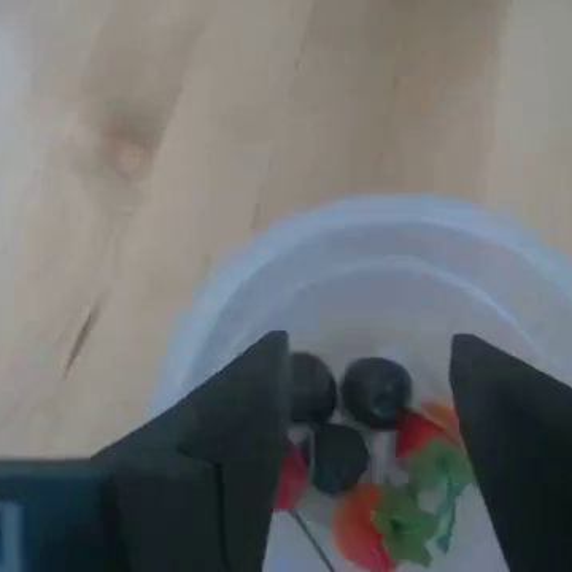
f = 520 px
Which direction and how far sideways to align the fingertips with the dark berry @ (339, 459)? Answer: left: 0.4 centimeters
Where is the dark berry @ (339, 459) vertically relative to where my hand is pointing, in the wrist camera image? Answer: down: 4.5 centimeters
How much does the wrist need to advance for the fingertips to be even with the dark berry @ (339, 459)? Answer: 2.7 centimeters
